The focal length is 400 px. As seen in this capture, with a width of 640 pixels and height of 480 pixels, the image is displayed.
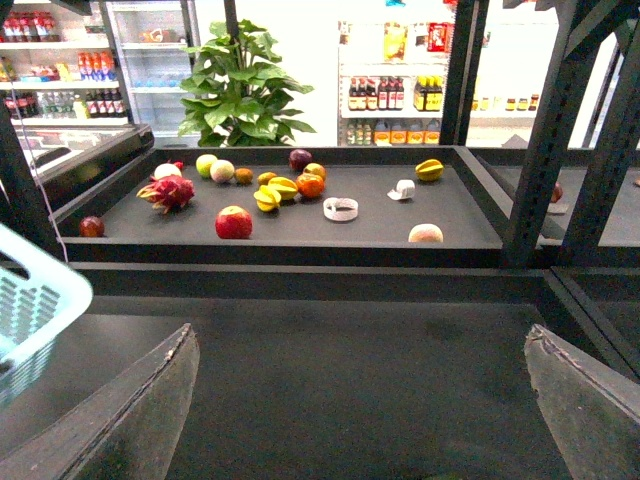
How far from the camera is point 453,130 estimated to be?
1807 mm

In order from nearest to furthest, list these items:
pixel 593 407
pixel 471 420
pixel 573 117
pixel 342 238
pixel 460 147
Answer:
1. pixel 593 407
2. pixel 471 420
3. pixel 573 117
4. pixel 342 238
5. pixel 460 147

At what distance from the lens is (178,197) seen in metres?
1.183

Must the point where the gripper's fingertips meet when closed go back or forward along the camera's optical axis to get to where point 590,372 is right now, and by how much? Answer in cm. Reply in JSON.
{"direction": "back", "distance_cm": 2.2}

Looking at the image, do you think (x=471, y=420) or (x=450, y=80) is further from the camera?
(x=450, y=80)

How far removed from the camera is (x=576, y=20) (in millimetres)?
589

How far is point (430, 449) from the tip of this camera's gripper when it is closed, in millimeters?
533

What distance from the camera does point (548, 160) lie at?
70.4 centimetres

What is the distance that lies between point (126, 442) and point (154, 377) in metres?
0.013

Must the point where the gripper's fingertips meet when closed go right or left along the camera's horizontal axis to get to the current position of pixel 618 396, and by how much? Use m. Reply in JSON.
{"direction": "right", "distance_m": 0.046}

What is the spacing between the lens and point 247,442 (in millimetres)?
557

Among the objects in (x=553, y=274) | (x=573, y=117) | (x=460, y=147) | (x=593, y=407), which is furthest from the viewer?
(x=460, y=147)

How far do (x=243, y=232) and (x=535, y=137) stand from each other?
2.217ft

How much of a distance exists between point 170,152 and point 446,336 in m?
1.270

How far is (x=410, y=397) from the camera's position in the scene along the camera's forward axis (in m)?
0.615

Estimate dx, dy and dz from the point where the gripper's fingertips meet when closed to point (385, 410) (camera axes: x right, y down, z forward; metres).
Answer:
(0.090, 0.227, 0.496)

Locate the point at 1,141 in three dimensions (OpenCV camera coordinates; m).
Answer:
(-0.601, -0.195, 0.743)

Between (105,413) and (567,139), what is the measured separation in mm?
799

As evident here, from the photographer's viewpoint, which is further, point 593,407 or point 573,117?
point 573,117

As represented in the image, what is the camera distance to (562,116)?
663 mm

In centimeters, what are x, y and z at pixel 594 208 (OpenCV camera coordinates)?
(52.8, -7.0, 76.0)

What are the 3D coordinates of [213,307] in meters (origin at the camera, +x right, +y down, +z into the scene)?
(-0.218, 0.128, 0.811)

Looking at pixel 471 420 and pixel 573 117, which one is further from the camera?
pixel 573 117

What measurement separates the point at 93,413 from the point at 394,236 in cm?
99.6

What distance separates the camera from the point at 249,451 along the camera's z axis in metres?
0.545

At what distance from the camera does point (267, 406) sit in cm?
60.7

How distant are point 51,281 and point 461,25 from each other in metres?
1.708
